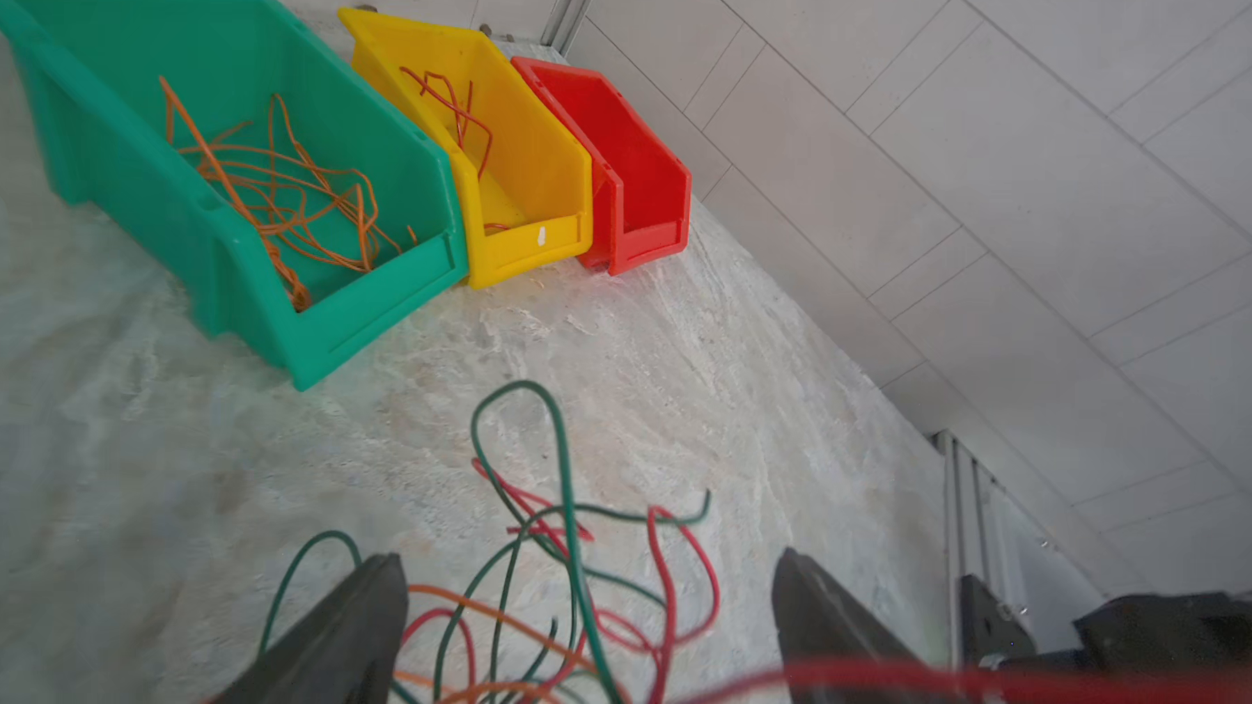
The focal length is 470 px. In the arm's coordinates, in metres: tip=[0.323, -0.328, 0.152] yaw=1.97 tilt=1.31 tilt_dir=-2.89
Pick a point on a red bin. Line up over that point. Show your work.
Red bin: pixel (636, 246)
Going straight down, the gripper lands at: (416, 691)
Error right in the picture ≈ 0.093 m
Error up in the picture ≈ 0.270 m
Picture right, in the arm's axes = (cos(yaw), sin(yaw)) = (cos(1.97), sin(1.97)) = (-0.389, 0.921)
Picture up, in the arm's axes = (-sin(yaw), cos(yaw)) = (-0.921, -0.389)
Move = error right * picture right + error up * picture up = 0.093 * (-0.389, 0.921) + 0.270 * (-0.921, -0.389) = (-0.285, -0.019) m
Goal = tip + move = (0.323, -0.328) + (-0.285, -0.019) = (0.038, -0.347) m
Distance to move = sqrt((-0.285)^2 + (-0.019)^2) = 0.286 m
Already lined up (within 0.02 m)? 0.286 >= 0.02, so no
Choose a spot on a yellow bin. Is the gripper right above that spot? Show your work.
Yellow bin: pixel (528, 253)
Going straight down, the gripper lands at: (416, 691)
Error right in the picture ≈ 0.007 m
Error up in the picture ≈ 0.214 m
Picture right, in the arm's axes = (cos(yaw), sin(yaw)) = (cos(1.97), sin(1.97)) = (-0.389, 0.921)
Picture up, in the arm's axes = (-sin(yaw), cos(yaw)) = (-0.921, -0.389)
Move = error right * picture right + error up * picture up = 0.007 * (-0.389, 0.921) + 0.214 * (-0.921, -0.389) = (-0.200, -0.077) m
Goal = tip + move = (0.323, -0.328) + (-0.200, -0.077) = (0.123, -0.405) m
Distance to move = sqrt((-0.200)^2 + (-0.077)^2) = 0.214 m
Lined up (within 0.02 m)? 0.214 >= 0.02, so no
